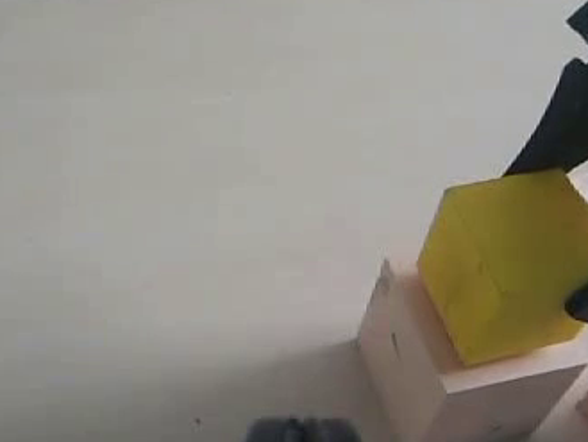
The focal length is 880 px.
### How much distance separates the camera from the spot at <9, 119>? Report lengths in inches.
22.7 inches.

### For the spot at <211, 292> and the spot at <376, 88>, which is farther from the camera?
The spot at <376, 88>.

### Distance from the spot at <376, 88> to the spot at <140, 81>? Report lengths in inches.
6.7 inches.

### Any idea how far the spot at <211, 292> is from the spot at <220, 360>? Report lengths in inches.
1.8 inches.

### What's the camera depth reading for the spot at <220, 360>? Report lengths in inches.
19.0 inches.

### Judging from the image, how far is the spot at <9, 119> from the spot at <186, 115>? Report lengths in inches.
4.5 inches.

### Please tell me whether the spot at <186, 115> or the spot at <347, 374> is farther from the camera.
The spot at <186, 115>.

